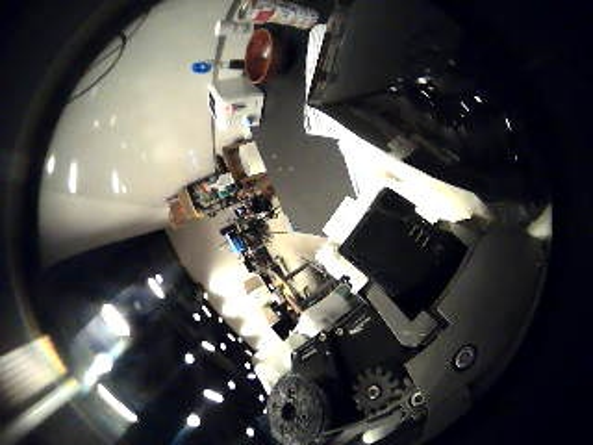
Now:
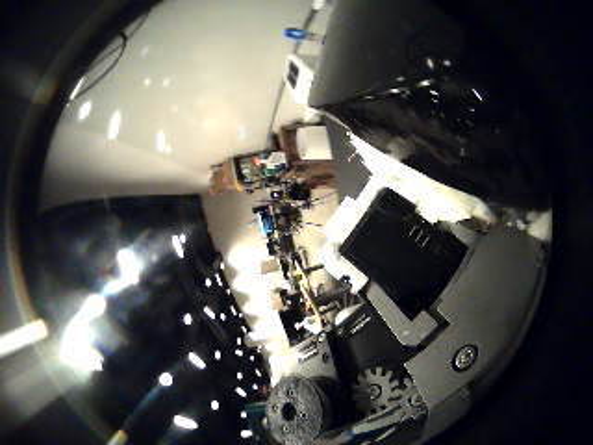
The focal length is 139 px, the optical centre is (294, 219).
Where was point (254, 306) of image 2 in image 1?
[251, 327]
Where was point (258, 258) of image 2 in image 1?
[239, 279]
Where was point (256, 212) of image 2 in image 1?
[225, 233]
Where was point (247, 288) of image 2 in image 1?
[236, 312]
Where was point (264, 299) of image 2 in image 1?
[257, 317]
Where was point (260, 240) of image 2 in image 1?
[235, 260]
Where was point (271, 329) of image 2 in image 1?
[272, 343]
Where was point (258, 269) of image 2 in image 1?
[242, 290]
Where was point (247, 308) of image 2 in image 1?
[244, 331]
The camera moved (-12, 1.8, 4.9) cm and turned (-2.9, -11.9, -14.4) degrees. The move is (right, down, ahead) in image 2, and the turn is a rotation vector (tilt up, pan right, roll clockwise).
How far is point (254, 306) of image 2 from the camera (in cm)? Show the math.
Match in image 1: (251, 327)
Lens distortion: too large to triangulate
Depth by eye ≈ 576.5 cm
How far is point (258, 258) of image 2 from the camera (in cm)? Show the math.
Match in image 1: (239, 279)
Lens distortion: small
Corrected for the turn = (239, 279) rotated by (2.9, 11.9, 14.4) degrees = (260, 257)
Disparity in x = 260 − 258 = 2 px, too small to triangulate
Depth by eye ≈ 576.5 cm
